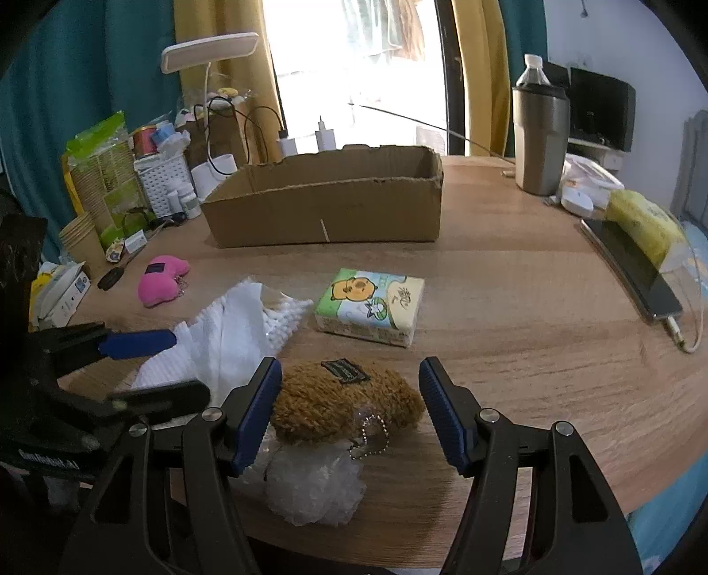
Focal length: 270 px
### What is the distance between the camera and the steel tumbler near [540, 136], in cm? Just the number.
25.5

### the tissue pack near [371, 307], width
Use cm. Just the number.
6.4

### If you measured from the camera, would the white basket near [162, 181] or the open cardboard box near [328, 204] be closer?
open cardboard box

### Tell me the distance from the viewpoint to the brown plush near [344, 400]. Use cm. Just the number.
10.6

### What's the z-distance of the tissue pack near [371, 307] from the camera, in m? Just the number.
0.171

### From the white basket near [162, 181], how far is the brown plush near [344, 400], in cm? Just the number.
53.2

